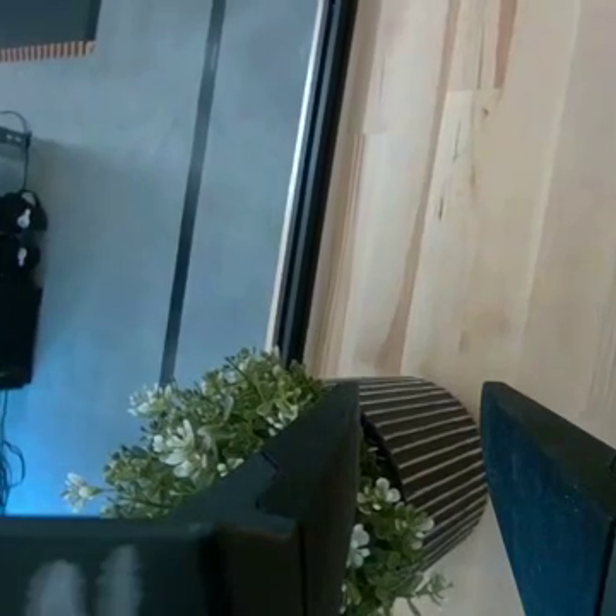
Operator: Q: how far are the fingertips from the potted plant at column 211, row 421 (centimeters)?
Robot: The straight-line distance between the gripper tips and the potted plant at column 211, row 421 is 15.7 centimeters.
